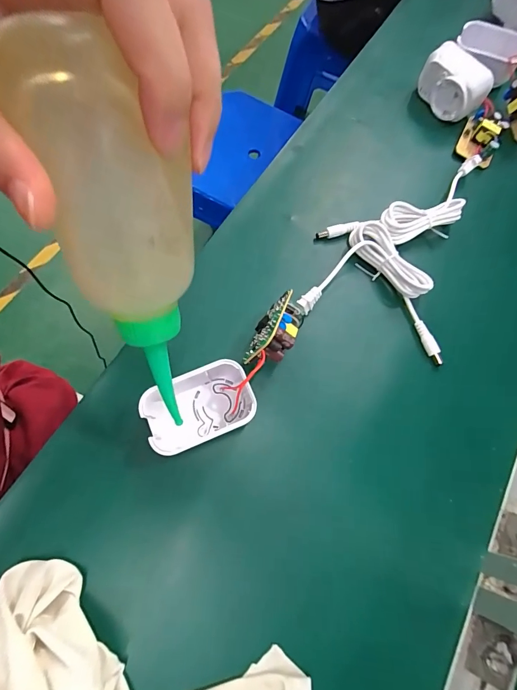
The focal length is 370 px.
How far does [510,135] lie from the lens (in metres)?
0.404

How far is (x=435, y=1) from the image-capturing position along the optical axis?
18.83 inches

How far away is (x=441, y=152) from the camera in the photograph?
0.393 m

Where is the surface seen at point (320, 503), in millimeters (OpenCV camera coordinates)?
(52, 134, 315)

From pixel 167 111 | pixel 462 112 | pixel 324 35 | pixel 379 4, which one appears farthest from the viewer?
pixel 324 35

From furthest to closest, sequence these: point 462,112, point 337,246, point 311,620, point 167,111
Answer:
point 462,112
point 337,246
point 311,620
point 167,111

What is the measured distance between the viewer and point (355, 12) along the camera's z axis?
2.789ft

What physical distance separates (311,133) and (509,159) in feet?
0.729

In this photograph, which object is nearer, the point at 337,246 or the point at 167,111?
the point at 167,111

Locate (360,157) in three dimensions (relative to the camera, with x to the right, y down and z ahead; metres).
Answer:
(0.103, -0.190, 0.378)

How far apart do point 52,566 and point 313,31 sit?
1266 mm

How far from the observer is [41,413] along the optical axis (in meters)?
0.397

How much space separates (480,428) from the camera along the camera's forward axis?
0.293 m

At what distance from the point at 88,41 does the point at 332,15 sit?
108.6 centimetres

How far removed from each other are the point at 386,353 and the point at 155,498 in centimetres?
23.1

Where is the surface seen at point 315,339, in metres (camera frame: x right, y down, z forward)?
(0.048, -0.005, 0.316)

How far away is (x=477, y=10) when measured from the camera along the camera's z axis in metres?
0.480

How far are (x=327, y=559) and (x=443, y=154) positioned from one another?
407mm

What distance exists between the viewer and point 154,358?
19.3cm

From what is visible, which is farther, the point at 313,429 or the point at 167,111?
the point at 313,429

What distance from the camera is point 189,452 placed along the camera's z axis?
1.100 ft

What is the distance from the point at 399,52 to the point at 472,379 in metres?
0.381

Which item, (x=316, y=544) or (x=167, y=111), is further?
(x=316, y=544)
